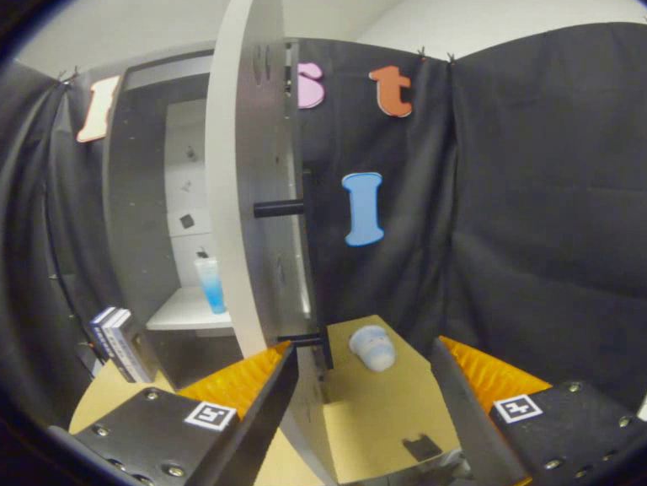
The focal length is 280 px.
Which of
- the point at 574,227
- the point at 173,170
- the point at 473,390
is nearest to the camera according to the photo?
the point at 473,390

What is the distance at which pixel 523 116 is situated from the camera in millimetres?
548

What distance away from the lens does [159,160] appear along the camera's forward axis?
0.64 meters

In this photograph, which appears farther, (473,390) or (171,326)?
(171,326)

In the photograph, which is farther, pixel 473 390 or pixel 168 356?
pixel 168 356

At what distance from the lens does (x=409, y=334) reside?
0.97m

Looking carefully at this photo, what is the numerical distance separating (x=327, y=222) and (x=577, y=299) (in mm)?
772

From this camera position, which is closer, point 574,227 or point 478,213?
point 574,227

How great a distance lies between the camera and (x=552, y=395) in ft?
0.18

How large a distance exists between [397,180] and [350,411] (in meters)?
0.76

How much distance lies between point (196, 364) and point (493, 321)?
2.971 ft

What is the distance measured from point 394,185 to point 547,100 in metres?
0.57

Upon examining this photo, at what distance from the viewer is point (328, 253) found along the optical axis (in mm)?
849

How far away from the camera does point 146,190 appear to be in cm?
55.9

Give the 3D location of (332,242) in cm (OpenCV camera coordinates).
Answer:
(2.6, -0.1, 84.4)

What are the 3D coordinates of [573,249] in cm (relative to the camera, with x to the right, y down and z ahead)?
(62.4, 2.3, 48.6)

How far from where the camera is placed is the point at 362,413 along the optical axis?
50.5cm

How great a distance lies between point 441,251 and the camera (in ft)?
2.99

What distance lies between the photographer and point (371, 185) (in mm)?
817

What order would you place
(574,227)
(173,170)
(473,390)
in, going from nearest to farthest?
(473,390), (574,227), (173,170)

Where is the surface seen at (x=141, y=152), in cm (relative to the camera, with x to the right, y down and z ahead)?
(-44.1, -23.7, 51.7)

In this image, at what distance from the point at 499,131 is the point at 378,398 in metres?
0.91

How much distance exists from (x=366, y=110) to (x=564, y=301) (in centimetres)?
87.2
